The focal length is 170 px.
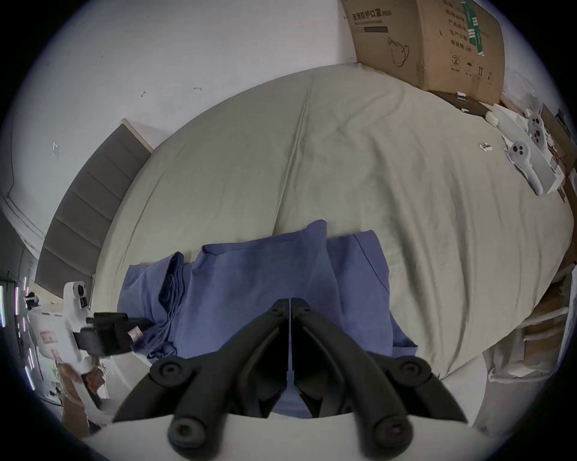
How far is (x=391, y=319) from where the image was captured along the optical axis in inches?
4.64

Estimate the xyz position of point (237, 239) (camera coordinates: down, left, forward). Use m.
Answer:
(0.012, 0.066, 0.216)

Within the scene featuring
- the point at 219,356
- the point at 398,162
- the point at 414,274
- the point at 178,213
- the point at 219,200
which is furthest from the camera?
the point at 178,213

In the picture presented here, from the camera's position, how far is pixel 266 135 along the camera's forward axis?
1.078 feet

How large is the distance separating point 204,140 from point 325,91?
0.411 meters

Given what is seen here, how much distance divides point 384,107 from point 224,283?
0.440 meters

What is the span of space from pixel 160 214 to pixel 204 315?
1.017 feet

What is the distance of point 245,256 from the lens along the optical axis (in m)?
0.177

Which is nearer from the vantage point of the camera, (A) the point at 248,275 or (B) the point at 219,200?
(A) the point at 248,275

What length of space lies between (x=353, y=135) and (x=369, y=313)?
10.48 inches

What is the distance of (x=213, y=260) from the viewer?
0.614 feet

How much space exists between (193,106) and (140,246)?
0.967m

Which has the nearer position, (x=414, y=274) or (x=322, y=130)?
(x=414, y=274)

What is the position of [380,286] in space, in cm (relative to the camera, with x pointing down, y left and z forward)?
(4.9, -8.0, 13.1)

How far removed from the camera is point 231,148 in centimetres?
35.3

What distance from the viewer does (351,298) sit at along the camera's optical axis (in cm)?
13.7

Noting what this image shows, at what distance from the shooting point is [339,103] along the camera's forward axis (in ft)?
1.053

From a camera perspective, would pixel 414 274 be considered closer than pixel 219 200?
Yes

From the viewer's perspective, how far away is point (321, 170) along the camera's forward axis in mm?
228

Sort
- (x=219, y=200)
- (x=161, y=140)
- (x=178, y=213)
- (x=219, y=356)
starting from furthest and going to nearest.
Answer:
(x=161, y=140)
(x=178, y=213)
(x=219, y=200)
(x=219, y=356)

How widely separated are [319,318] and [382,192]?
0.168m

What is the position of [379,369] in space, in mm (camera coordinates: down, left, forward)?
(51, -33, 43)

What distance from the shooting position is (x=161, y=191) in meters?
0.398
